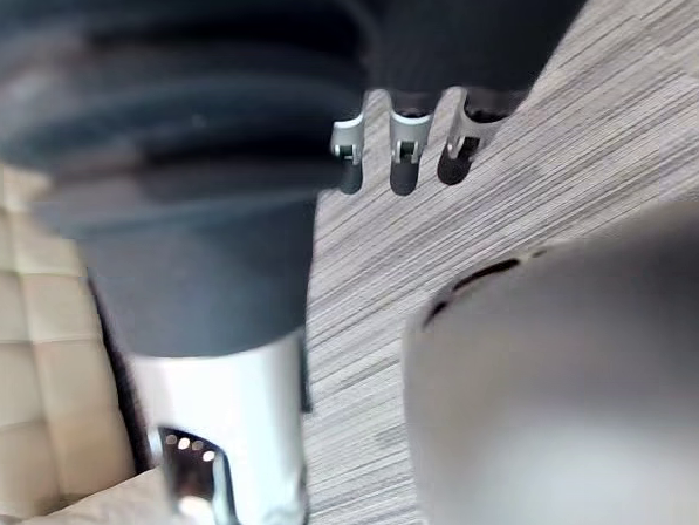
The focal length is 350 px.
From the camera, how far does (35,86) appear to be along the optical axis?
39mm

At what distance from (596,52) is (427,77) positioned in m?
0.661

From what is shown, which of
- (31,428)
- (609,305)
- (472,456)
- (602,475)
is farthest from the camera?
(31,428)

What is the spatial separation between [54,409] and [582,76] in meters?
1.225

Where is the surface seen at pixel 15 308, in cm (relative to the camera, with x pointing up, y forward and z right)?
(-11.1, 84.5, -80.2)

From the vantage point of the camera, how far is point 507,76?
0.206ft

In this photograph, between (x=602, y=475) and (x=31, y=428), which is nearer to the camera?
(x=602, y=475)

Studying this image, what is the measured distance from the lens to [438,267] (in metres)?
0.622

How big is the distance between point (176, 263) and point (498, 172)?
0.625 metres

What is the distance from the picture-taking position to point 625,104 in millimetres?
518

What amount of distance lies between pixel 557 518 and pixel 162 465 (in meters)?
0.061

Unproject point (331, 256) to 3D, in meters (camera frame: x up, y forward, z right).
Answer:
(0.013, 0.730, -0.038)

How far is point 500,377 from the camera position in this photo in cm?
10.5

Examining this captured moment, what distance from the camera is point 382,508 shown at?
24.34 inches

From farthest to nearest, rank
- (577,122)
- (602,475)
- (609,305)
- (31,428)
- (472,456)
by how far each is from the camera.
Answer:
(31,428)
(577,122)
(472,456)
(609,305)
(602,475)

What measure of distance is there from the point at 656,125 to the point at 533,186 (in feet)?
0.557

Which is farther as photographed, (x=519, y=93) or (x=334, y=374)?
(x=334, y=374)

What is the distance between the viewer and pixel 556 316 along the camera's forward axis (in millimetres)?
80

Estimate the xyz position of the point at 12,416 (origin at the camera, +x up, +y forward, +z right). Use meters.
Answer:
(-0.325, 0.732, -0.712)

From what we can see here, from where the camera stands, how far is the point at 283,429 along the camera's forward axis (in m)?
0.060

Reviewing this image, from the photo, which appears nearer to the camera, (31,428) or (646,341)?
(646,341)

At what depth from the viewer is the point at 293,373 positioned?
60mm
